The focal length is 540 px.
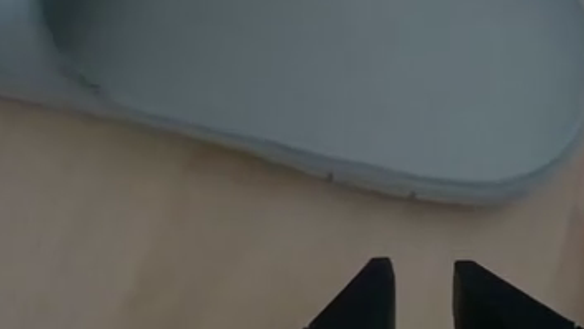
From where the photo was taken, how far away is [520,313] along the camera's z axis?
7.4 centimetres

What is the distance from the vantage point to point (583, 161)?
12.70 inches

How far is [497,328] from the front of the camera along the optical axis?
73 millimetres

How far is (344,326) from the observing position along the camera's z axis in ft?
0.240

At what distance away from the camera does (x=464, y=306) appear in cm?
8.9

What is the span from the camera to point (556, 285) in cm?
30.1

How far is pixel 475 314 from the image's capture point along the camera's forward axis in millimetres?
83
